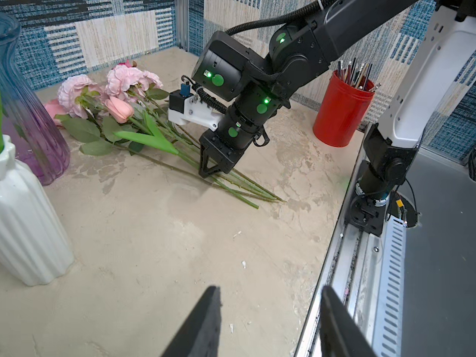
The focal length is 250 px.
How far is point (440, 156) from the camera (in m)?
0.727
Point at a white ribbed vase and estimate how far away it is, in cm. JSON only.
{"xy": [1, 201], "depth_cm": 22.5}
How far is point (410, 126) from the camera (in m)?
0.406
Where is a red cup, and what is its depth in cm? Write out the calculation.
Location: (345, 104)
Edge pixels: (323, 142), (352, 87)
Size in pixels = sqrt((352 - 323)^2 + (142 - 87)^2) = 62 px
Real size ≈ 15.1 cm
Depth = focal length * real size / size in pixels = 250 * 15.1 / 62 = 60.9 cm
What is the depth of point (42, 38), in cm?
58.2
